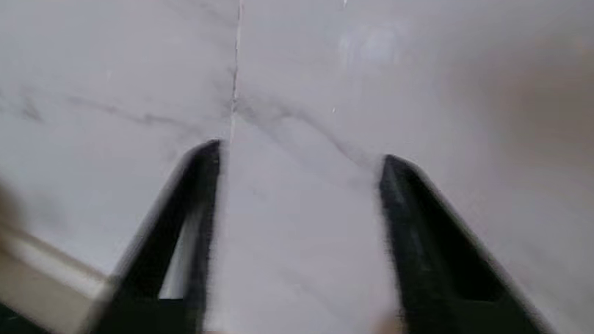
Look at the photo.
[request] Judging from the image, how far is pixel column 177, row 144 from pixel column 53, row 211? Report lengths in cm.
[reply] It's about 21.7 cm.
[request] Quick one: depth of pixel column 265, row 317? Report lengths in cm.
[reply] Approximately 43.7 cm.
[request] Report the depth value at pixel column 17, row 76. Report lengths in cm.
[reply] I'd estimate 38.2 cm.
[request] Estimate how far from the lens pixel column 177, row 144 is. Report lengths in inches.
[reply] Looks like 14.0 in.
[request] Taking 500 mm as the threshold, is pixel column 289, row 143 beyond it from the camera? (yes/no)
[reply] No.
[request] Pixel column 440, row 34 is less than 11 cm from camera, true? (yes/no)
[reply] No.
